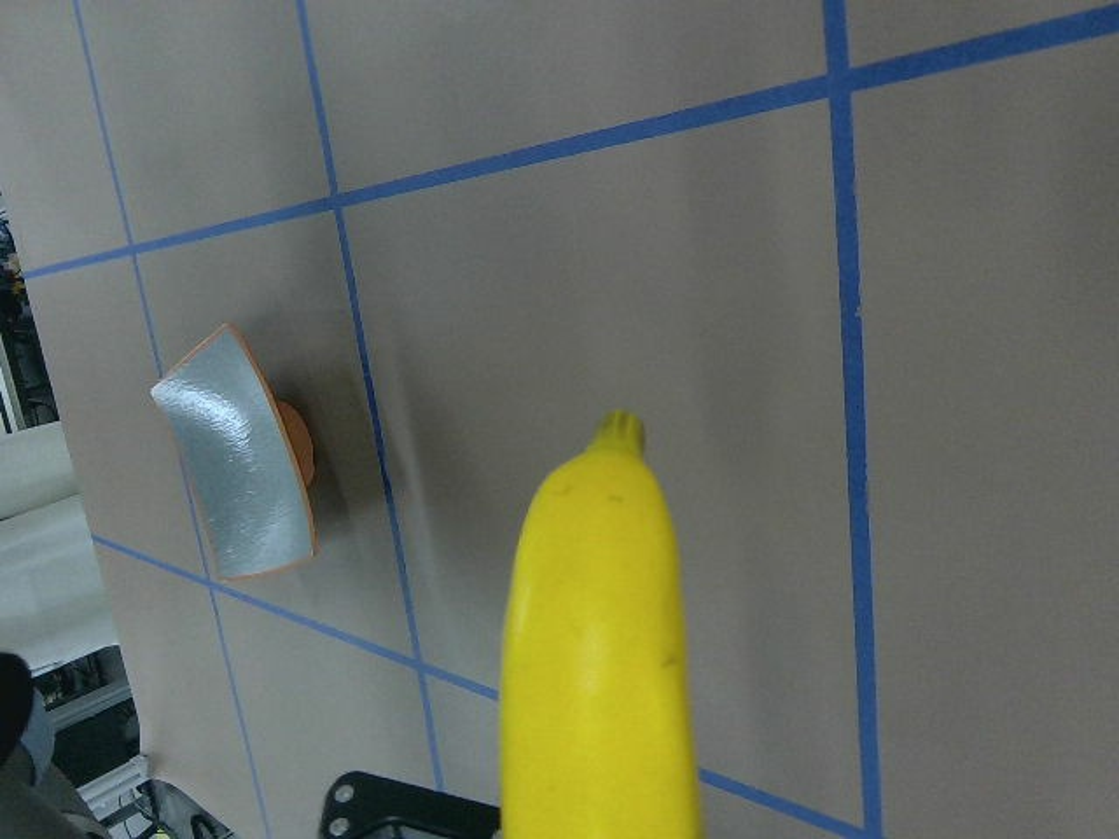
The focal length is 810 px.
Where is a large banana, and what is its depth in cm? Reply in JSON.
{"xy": [597, 726], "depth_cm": 13.7}
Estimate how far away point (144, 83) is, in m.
0.78
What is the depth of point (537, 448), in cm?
54.7
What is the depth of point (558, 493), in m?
0.16
